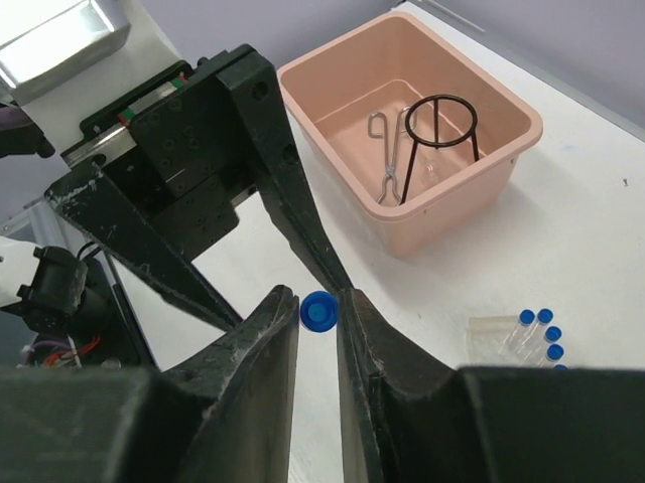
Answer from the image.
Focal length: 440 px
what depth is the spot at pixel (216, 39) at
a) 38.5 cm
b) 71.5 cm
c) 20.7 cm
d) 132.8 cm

b)

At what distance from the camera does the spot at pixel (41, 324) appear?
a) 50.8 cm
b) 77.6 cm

a)

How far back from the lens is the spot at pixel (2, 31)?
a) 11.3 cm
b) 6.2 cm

a)

